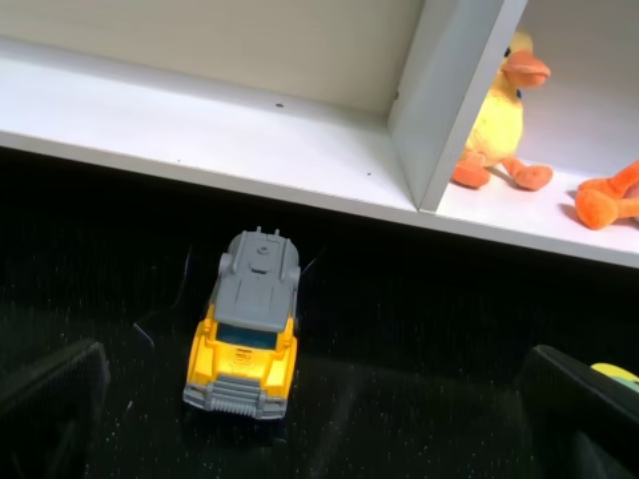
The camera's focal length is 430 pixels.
### Work out how far the white shelf at pixel (137,127) is from the camera's viewpoint. Answer in centimetres.
I'd estimate 30.9 centimeters.

### Give me the range from the camera to point (406,105). Answer in centimetres.
38.1 centimeters from the camera.

### Estimate the real-world distance between point (171,268) and the white shelf at pixel (137,127). Answer in centimetres.
About 11.0 centimeters apart.

